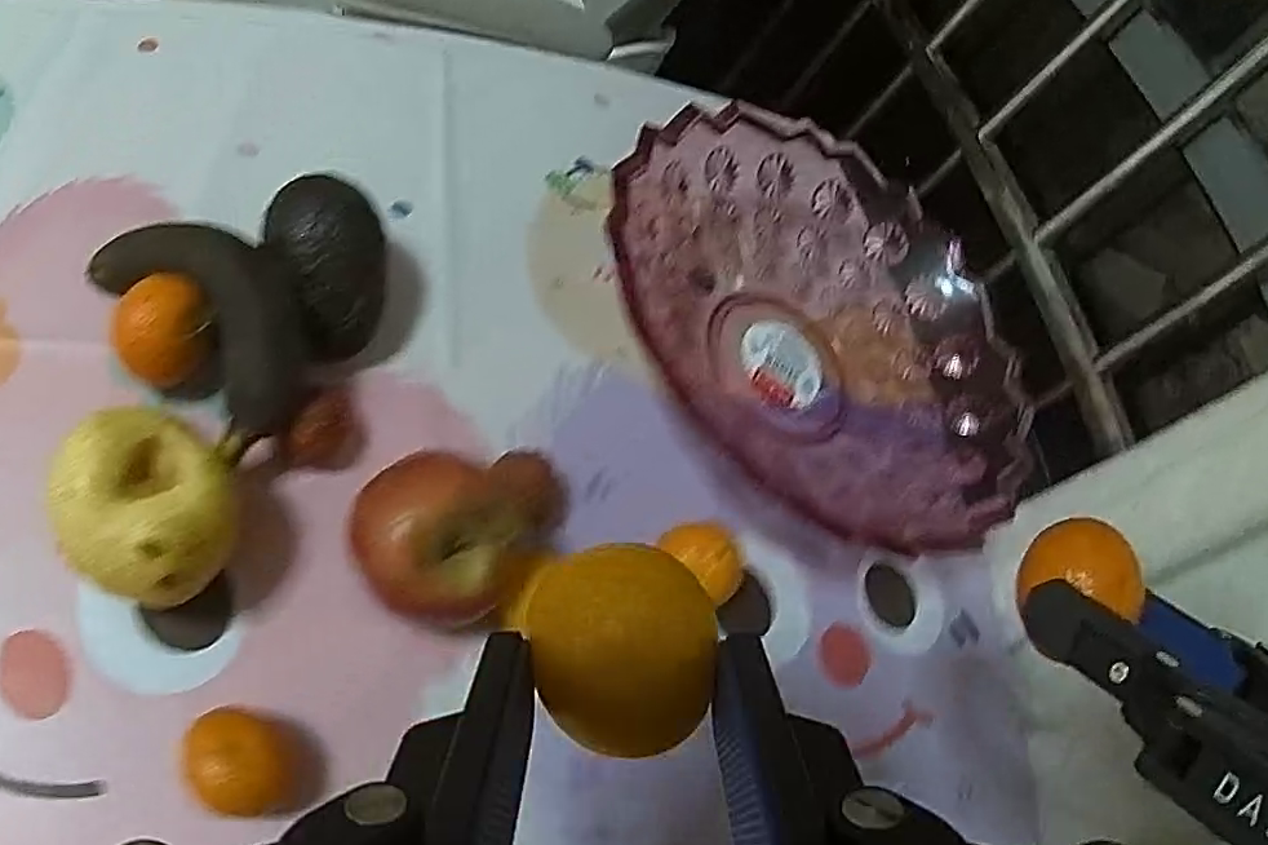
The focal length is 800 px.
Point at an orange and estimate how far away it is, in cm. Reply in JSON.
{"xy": [617, 616], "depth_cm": 11.8}
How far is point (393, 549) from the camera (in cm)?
26.3
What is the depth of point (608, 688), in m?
0.117
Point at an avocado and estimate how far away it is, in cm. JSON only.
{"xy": [324, 225], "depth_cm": 30.5}
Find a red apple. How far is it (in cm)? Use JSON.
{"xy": [438, 522], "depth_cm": 26.8}
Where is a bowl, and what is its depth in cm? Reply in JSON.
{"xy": [819, 324], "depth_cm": 47.7}
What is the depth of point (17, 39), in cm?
32.4
